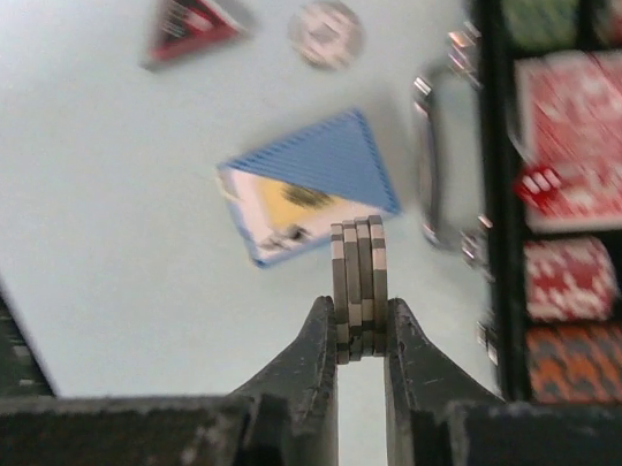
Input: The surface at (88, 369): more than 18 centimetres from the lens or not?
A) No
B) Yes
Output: B
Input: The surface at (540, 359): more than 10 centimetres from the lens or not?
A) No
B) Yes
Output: B
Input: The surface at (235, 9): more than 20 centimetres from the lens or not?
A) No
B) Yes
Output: B
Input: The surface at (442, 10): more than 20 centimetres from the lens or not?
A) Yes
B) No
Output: A
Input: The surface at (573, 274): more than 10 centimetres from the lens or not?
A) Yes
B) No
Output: A
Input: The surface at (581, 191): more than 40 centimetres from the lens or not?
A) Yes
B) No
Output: B
